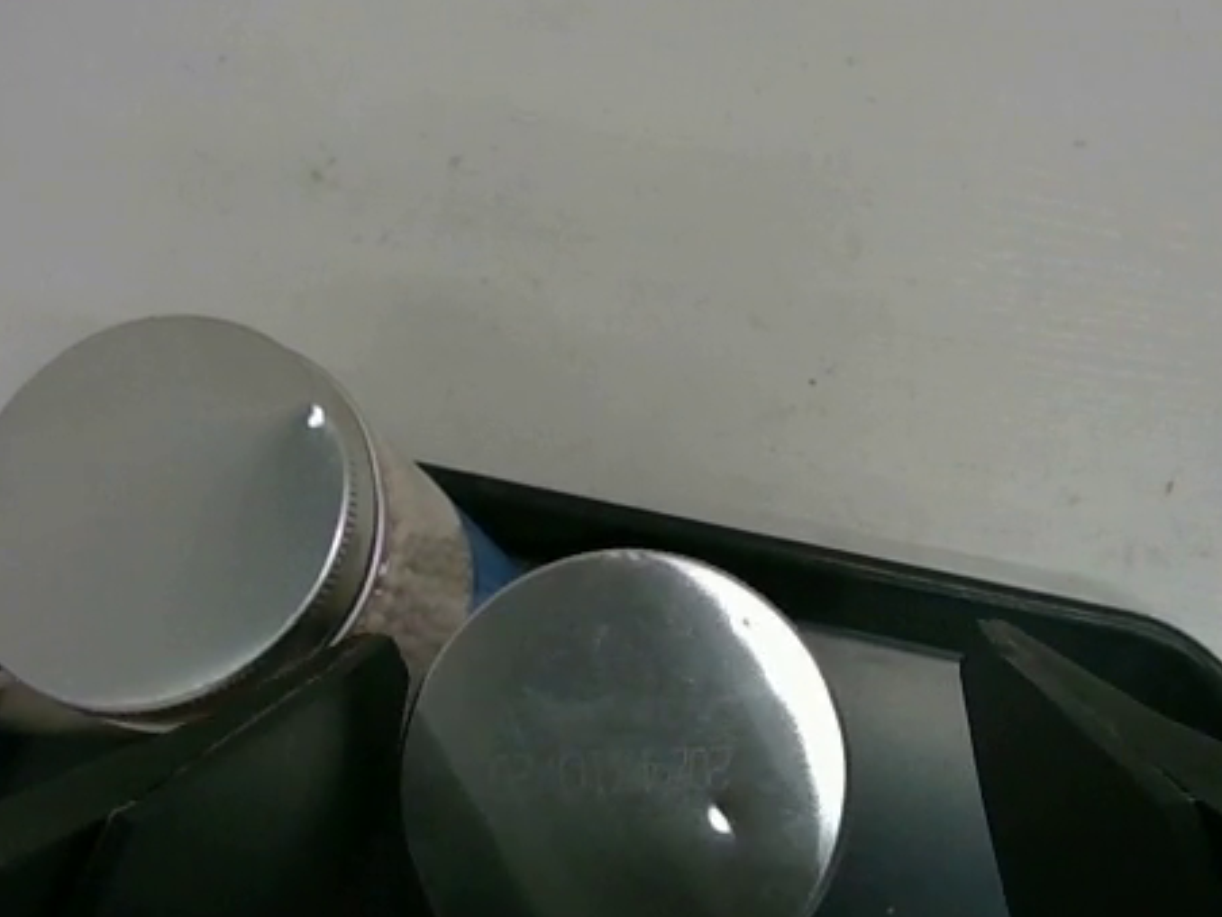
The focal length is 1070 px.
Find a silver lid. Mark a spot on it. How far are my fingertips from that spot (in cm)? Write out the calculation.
Where the fingertips would meet: at (680, 653), depth ≈ 14.9 cm
Silver lid: at (631, 769), depth ≈ 11.8 cm
Forward = object depth - fingertip depth = 11.8 - 14.9 = -3.1 cm
Right of the fingertips ≈ -0.4 cm
Down from the fingertips ≈ 0.9 cm
Straight-line distance = √(forward² + right² + down²) = √((-3.1)² + (-0.4)² + 0.9²) = 3.3 cm
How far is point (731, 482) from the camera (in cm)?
30.0
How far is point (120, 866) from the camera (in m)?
0.080
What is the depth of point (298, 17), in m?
0.352
